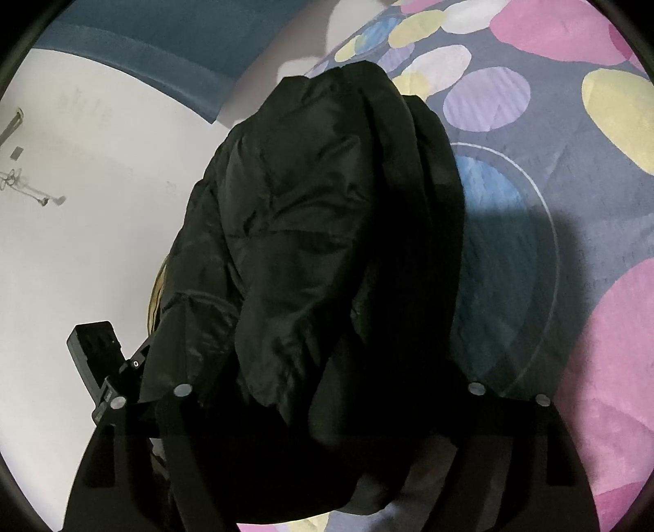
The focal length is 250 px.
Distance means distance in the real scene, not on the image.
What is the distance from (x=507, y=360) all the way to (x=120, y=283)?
1.270 m

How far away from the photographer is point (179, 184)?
108.9cm

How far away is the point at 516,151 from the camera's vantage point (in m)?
0.098

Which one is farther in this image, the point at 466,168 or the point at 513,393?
the point at 466,168

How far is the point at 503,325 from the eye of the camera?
0.283ft

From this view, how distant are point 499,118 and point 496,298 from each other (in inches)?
4.65

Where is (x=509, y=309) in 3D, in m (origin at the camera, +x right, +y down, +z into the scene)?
(0.076, 0.014, 0.086)

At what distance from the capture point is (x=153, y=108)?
2.101 ft

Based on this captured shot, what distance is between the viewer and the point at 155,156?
88.7 centimetres

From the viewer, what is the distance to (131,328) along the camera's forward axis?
845 mm

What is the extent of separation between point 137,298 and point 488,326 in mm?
1248

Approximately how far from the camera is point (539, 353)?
69mm

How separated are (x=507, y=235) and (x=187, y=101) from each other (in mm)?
959

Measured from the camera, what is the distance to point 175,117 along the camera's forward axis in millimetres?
707

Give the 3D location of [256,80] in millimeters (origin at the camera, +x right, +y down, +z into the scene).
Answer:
(-240, -635, 604)

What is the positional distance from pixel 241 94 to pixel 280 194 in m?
0.842

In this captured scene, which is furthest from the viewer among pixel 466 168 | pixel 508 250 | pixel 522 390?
pixel 466 168

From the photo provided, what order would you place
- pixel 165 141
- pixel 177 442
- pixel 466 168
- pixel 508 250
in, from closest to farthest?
1. pixel 177 442
2. pixel 508 250
3. pixel 466 168
4. pixel 165 141

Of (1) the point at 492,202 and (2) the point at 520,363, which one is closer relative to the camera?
(2) the point at 520,363

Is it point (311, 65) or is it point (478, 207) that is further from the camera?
point (311, 65)

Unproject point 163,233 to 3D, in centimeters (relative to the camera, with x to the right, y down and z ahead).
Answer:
(-83.6, -21.9, 104.8)

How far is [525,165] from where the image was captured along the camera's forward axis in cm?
9.3

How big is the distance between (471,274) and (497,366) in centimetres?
4.5
